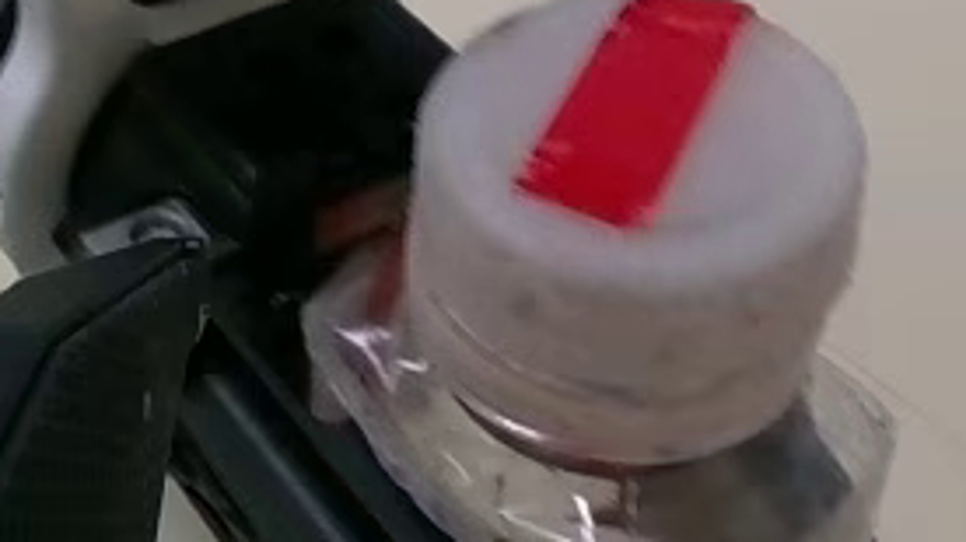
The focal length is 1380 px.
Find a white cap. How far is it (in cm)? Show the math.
Location: (624, 344)
Edges: (416, 206), (850, 261)
Size in pixels = √((850 - 416)² + (261 - 206)²) = 437 px
True size ≈ 3.7 cm
Depth = focal length · true size / size in pixels = 1380 · 3.7 / 437 = 11.7 cm
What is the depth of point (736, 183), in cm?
11.2
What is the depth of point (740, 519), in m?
0.125
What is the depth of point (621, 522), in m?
0.121
